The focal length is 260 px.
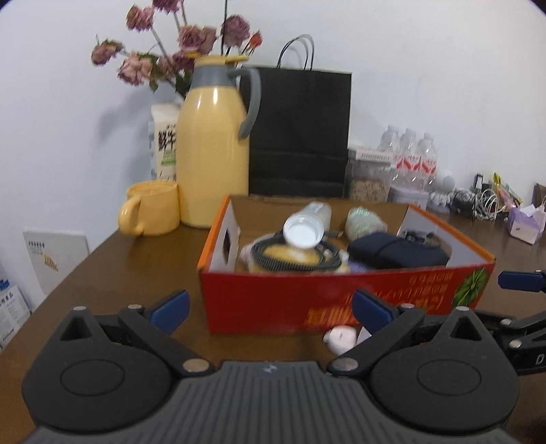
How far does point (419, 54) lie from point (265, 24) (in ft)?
1.52

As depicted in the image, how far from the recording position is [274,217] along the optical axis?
41.1 centimetres

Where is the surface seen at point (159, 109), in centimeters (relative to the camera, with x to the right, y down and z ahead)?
(-23.7, -25.2, 46.2)

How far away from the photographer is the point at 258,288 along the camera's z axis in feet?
0.63

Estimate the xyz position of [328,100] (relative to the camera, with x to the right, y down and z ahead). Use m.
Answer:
(0.127, -0.282, 0.505)

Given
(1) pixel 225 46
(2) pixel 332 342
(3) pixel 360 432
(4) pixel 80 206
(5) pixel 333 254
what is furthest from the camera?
(4) pixel 80 206

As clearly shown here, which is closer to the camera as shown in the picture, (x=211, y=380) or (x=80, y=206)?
(x=211, y=380)

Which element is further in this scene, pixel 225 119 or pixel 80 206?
pixel 80 206

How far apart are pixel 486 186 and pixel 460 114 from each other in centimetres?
26.2

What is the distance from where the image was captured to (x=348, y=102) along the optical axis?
500mm

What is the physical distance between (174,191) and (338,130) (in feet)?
1.22

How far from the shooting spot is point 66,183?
0.66 meters

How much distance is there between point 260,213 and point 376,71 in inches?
21.46

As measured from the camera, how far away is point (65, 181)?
65.3 centimetres

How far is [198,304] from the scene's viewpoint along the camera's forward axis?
25.7 centimetres

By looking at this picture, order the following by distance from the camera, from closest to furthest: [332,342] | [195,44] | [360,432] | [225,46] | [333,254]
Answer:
1. [360,432]
2. [332,342]
3. [333,254]
4. [195,44]
5. [225,46]

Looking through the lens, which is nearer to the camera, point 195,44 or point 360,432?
point 360,432

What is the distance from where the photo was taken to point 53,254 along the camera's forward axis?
2.435 feet

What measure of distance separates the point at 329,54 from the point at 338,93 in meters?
0.18

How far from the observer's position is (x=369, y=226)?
36.7 centimetres

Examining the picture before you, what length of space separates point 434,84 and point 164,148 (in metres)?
0.78

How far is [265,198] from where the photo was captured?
15.77 inches

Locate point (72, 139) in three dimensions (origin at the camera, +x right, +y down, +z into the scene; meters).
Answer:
(-0.648, -0.290, 0.604)
